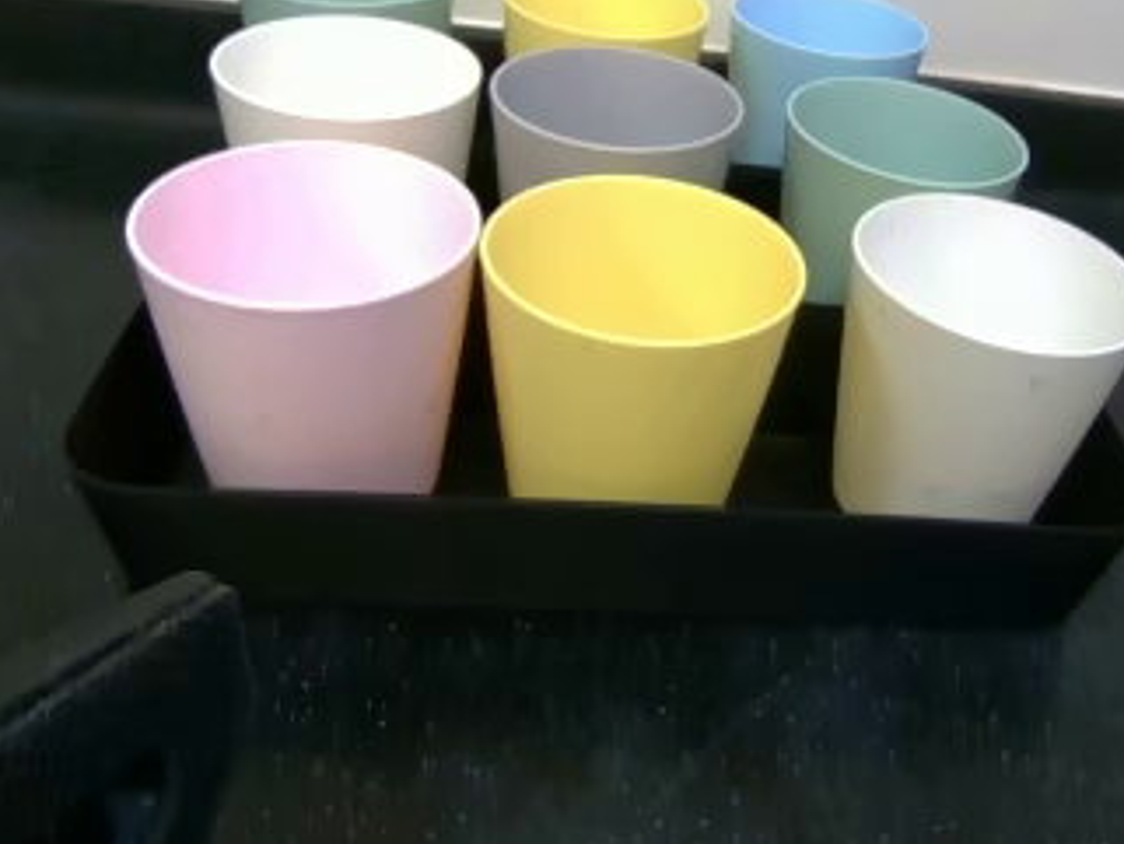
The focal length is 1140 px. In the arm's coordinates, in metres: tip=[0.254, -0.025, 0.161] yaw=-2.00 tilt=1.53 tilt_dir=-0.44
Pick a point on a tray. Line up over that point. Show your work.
Tray: pixel (579, 565)
Where the gripper would land: below the picture
Offset right in the picture ≈ -0.027 m
Offset up in the picture ≈ 0.137 m
Picture right, in the arm's axes = (cos(yaw), sin(yaw)) = (cos(-2.00), sin(-2.00)) = (-0.416, -0.909)
Picture up, in the arm's axes = (-sin(yaw), cos(yaw)) = (0.909, -0.416)
Move = offset right * picture right + offset up * picture up = -0.027 * (-0.416, -0.909) + 0.137 * (0.909, -0.416) = (0.136, -0.032) m
Target = tip + move = (0.254, -0.025) + (0.136, -0.032) = (0.390, -0.057) m
Distance to move = sqrt(0.136^2 + (-0.032)^2) = 0.140 m
Lined up to begin with (within 0.02 m)? 0.140 >= 0.02, so no
